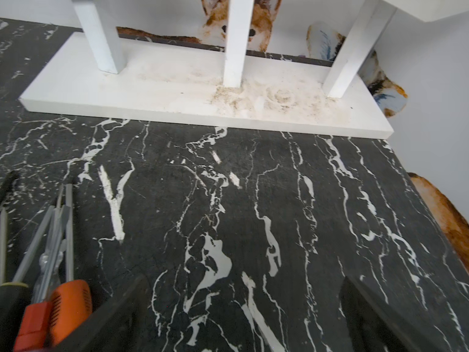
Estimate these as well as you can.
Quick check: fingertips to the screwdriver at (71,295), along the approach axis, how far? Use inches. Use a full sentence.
In the pointing direction, the distance still to close between the jaws and the screwdriver at (71,295) is 0.9 inches.

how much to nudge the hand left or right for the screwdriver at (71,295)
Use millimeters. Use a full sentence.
The off-center distance of the screwdriver at (71,295) from the gripper centerline is 115 millimeters left.

